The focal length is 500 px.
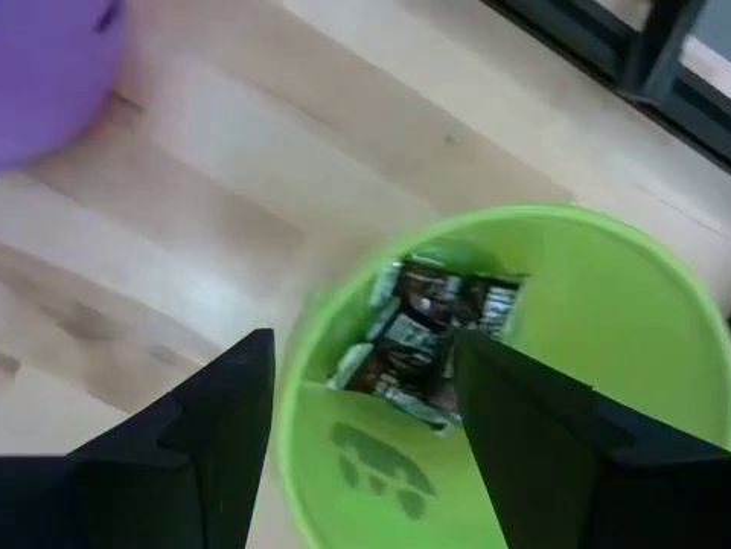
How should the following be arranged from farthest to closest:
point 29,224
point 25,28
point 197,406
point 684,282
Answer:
1. point 29,224
2. point 684,282
3. point 25,28
4. point 197,406

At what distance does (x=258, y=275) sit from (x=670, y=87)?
0.22 m

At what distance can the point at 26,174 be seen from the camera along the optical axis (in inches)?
8.97

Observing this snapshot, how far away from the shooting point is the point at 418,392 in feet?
0.82

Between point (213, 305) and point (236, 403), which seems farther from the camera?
point (213, 305)

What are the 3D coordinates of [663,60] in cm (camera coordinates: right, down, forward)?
(13.1, -9.5, 22.7)

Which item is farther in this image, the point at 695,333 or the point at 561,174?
the point at 561,174

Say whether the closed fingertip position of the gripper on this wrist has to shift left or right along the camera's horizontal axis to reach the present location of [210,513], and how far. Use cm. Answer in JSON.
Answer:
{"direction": "left", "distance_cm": 2.2}

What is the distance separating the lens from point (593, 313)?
214 millimetres

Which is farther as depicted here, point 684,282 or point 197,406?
point 684,282

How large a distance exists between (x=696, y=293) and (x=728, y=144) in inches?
5.82

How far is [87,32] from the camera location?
0.519 ft

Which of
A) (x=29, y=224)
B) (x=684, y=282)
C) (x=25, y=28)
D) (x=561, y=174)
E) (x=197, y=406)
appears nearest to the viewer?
(x=197, y=406)

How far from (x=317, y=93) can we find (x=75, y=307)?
6.41 inches

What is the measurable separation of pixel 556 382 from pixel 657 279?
0.10 m

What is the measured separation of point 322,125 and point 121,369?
16.3 cm

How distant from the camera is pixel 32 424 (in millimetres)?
249

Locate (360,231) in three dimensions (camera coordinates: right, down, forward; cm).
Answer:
(-0.3, -2.2, 25.5)

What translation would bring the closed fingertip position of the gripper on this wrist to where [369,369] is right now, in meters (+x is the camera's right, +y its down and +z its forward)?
(-0.001, 0.029, 0.138)

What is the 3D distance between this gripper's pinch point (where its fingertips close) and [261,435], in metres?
0.03

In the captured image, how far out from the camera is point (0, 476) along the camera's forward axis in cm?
3.2

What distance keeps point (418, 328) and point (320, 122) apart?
0.11 metres

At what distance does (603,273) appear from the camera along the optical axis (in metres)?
0.18

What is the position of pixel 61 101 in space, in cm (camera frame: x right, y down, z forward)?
(-10.8, -6.1, 16.7)

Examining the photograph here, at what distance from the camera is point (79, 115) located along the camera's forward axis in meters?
0.20

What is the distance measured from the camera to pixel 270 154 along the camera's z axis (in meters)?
0.24

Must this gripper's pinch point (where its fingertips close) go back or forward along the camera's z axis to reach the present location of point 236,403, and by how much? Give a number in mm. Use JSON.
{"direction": "back", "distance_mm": 39}
